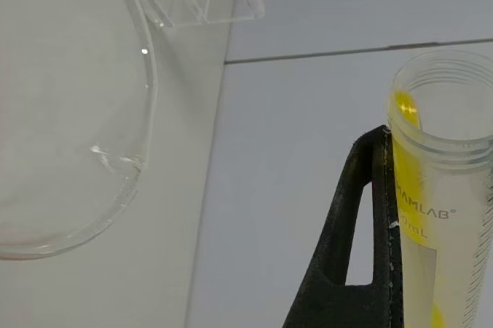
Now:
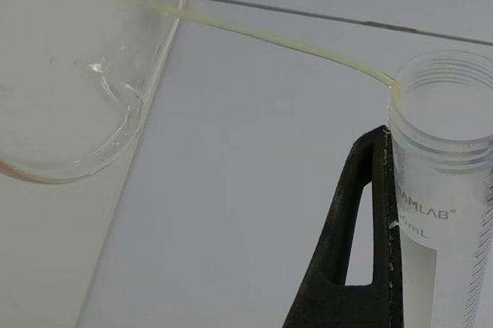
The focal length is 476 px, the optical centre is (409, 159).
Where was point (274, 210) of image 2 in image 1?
hidden
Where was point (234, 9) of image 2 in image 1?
[265, 65]
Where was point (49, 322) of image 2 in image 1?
out of view
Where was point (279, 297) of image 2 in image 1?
out of view
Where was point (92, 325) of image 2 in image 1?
out of view
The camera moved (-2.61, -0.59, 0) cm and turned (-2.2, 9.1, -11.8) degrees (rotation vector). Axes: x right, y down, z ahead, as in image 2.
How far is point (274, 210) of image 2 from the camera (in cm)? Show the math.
Match in image 1: hidden, so can't triangulate
Depth by eye: about 34.2 cm
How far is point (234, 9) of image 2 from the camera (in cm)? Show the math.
Match in image 1: (265, 65)
Lens distortion: small
Without the rotation = (265, 65) rotated by (2.2, -9.1, 11.8) degrees = (203, 2)
Disparity in x = 203 - 234 = -31 px
Pixels from centre = 203 - 409 = -206 px
Depth = (focal length * move right - pixels from centre * move ahead) / disparity = (476 * (-2.61) - (-206) * 0) / (-31) = (-1242.36 - 0) / (-31) = -1242.36 / (-31) = 40.1 cm
